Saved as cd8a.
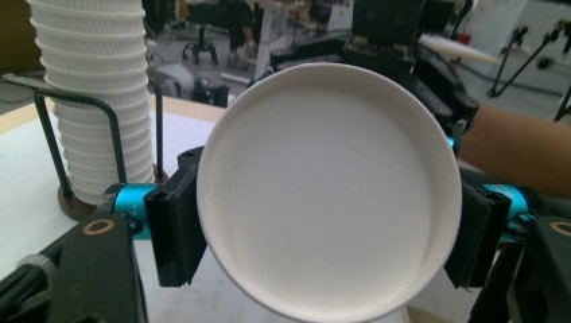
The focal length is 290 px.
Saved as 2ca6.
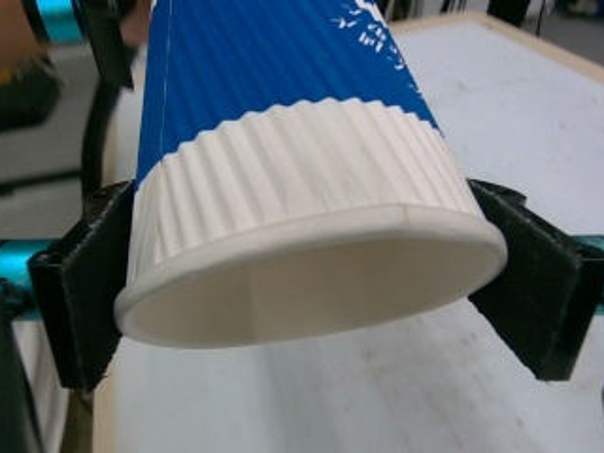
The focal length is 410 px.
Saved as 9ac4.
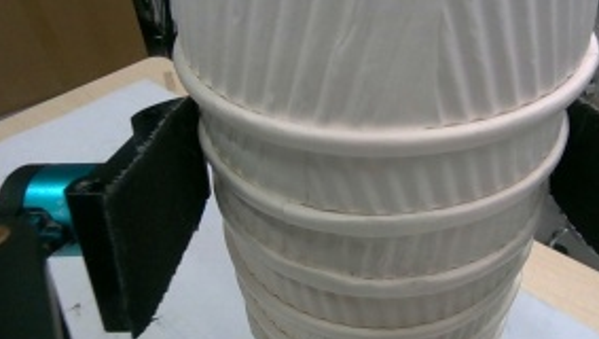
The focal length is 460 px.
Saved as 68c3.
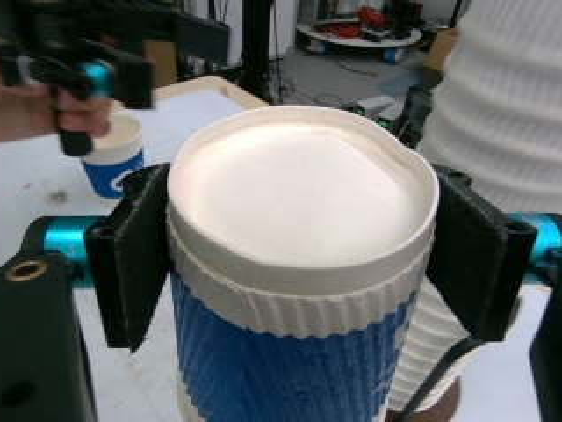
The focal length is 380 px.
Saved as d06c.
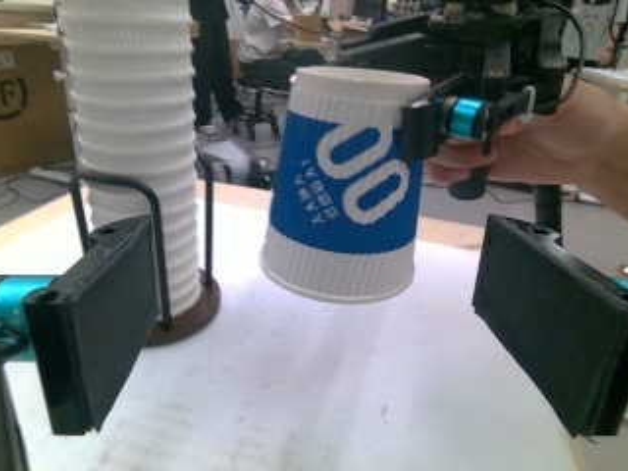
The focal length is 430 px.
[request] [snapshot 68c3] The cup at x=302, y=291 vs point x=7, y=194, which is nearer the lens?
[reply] The cup at x=302, y=291
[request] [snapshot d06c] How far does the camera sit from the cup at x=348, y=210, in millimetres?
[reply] 180 millimetres
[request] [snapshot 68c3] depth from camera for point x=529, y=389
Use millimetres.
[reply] 324 millimetres
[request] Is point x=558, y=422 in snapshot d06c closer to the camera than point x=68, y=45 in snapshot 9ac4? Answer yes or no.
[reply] Yes
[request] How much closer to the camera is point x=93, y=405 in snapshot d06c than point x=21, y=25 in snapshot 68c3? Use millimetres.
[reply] 111 millimetres
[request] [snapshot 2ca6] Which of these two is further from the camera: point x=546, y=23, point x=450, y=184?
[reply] Point x=546, y=23
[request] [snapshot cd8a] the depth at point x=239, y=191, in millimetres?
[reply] 82 millimetres
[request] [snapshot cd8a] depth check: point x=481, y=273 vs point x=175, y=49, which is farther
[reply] Point x=175, y=49
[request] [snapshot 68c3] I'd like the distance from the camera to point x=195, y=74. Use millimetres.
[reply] 2037 millimetres
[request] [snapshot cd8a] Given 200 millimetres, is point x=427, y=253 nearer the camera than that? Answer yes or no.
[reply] Yes
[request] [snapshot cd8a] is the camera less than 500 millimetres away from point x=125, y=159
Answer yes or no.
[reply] Yes
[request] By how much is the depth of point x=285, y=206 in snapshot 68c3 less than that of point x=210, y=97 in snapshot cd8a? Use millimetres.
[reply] 1830 millimetres
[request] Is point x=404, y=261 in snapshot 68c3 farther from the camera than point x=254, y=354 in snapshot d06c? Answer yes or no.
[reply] No
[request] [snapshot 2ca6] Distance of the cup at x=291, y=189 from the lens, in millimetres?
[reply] 65 millimetres
